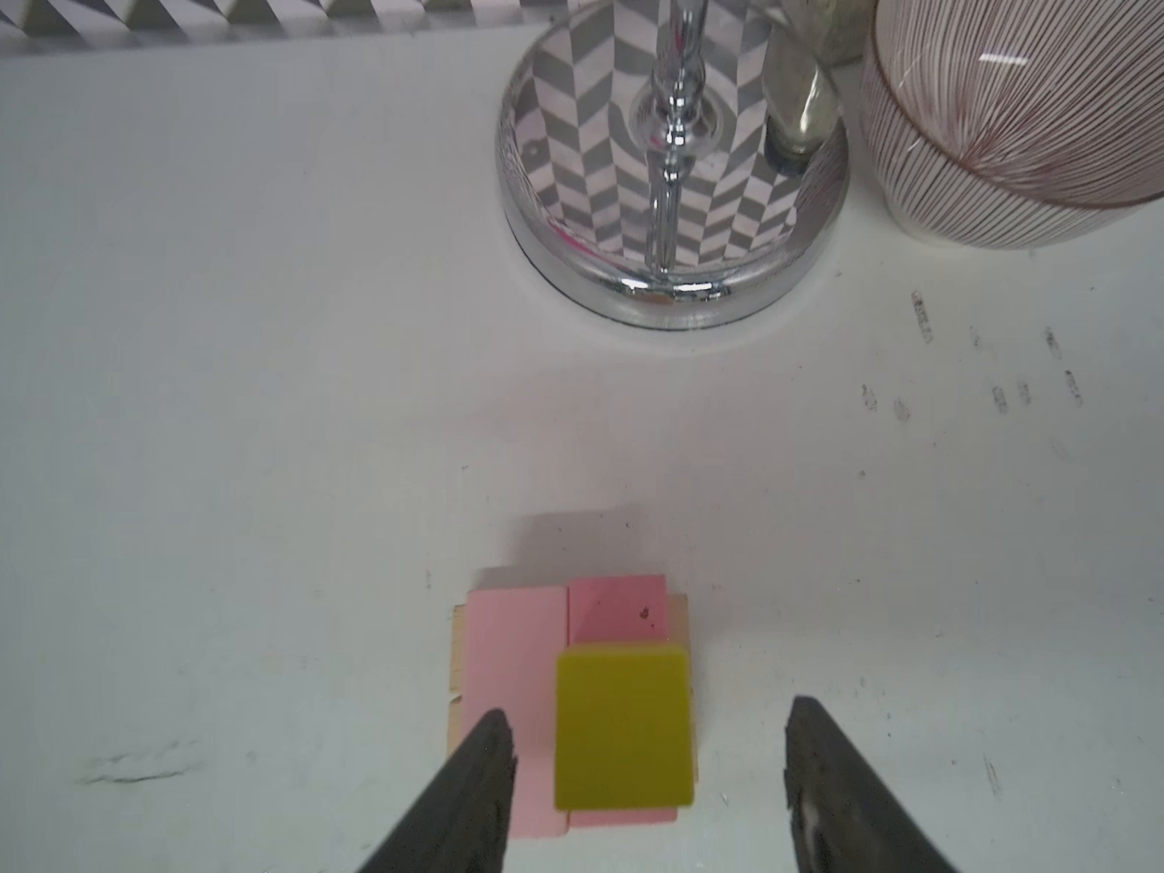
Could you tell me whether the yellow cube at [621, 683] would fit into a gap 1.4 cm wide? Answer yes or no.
No.
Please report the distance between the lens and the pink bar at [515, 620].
It's 14.0 cm away.
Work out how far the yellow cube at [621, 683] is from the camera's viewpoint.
10.8 cm, roughly.
